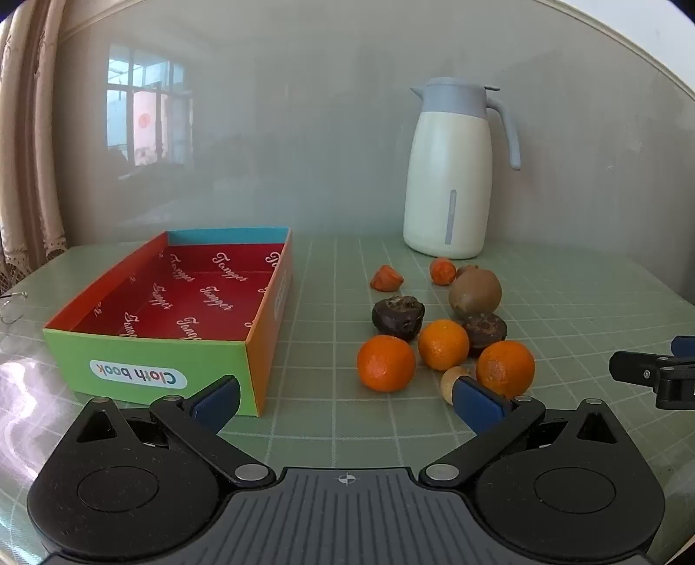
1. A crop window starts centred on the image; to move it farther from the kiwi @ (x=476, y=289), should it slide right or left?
left
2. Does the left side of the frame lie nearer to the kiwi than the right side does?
no
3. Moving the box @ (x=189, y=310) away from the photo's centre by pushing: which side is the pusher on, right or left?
right
